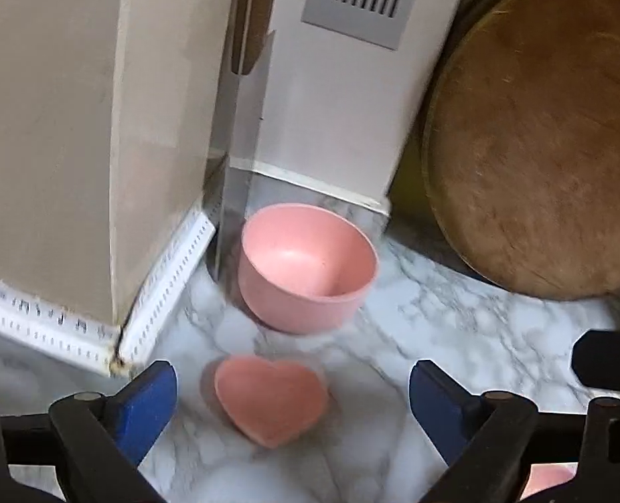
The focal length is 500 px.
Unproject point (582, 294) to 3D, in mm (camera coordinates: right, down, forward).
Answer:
(308, 49, 507)

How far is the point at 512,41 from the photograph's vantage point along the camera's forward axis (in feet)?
1.09

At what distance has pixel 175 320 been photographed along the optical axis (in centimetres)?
36.8

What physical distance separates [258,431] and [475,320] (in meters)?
0.25

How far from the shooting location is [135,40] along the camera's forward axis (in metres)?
0.17

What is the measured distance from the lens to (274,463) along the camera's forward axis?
307mm

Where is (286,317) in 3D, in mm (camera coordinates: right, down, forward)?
(-17, 49, 373)

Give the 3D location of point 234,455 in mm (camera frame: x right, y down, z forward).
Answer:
(-48, 132, 303)

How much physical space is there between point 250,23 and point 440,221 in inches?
10.27

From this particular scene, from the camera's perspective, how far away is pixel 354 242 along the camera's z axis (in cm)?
42.3

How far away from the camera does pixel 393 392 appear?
37.6 centimetres

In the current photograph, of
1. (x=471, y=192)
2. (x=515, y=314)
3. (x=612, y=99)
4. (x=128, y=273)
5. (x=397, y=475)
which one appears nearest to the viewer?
(x=128, y=273)

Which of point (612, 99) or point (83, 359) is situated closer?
point (83, 359)

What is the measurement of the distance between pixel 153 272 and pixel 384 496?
213mm

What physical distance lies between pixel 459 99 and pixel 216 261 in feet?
0.77

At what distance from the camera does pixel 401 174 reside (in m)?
0.50

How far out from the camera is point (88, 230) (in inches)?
8.72

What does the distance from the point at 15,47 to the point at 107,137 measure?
0.188 feet

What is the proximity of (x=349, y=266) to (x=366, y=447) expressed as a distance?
0.510 feet

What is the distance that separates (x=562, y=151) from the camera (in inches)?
15.44

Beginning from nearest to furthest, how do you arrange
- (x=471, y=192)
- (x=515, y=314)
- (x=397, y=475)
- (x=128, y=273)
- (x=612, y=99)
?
(x=128, y=273), (x=397, y=475), (x=612, y=99), (x=471, y=192), (x=515, y=314)

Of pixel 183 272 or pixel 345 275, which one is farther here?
pixel 345 275
